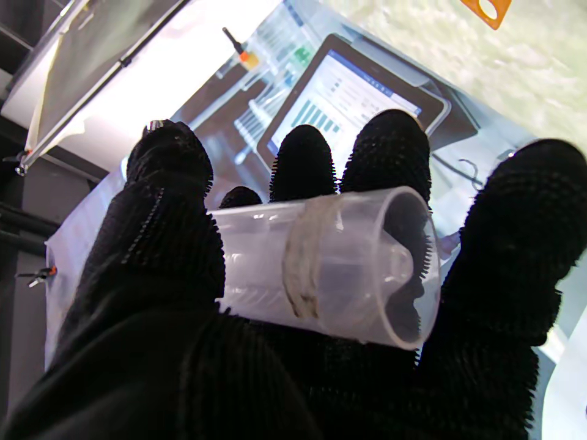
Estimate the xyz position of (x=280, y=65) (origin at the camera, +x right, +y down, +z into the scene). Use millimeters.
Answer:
(-37, -442, 950)

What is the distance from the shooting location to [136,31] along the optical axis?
4.692 feet

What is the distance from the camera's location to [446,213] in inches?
23.67

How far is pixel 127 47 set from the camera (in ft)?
4.572

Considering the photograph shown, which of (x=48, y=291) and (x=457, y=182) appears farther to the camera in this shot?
(x=48, y=291)

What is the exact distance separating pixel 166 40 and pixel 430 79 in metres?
1.117

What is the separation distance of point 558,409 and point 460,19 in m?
0.478

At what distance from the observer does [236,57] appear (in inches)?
41.05

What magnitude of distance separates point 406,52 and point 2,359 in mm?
2534

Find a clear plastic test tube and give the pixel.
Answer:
(321,262)

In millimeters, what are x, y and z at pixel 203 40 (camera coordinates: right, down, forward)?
(-326, -650, 1193)

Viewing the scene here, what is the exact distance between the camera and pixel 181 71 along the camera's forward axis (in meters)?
1.253

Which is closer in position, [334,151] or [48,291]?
[334,151]

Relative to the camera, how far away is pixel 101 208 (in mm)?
1125

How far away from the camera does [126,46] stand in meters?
1.411

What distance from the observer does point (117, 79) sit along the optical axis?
1.365m

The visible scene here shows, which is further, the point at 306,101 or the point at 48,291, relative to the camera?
the point at 48,291

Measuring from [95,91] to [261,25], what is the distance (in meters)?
0.820
